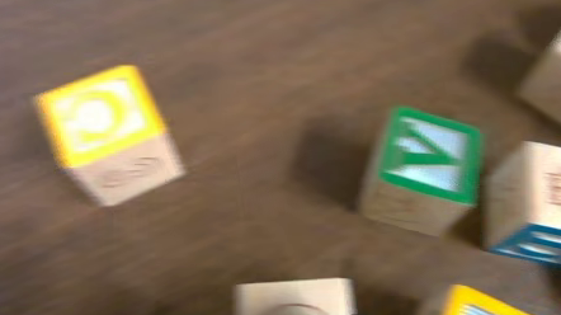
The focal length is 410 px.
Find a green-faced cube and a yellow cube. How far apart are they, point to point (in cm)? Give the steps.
Green-faced cube: at (420, 187), depth ≈ 12.8 cm
Yellow cube: at (104, 125), depth ≈ 12.7 cm
Gap across the image ≈ 10.0 cm
Depth gap = 12.8 - 12.7 = 0.1 cm
Straight-line distance = √(gap across the image² + depth gap²) = √(10.0² + 0.1²) = 10.0 cm
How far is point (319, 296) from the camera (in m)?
0.111
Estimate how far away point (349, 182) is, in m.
0.161
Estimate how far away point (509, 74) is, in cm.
19.0
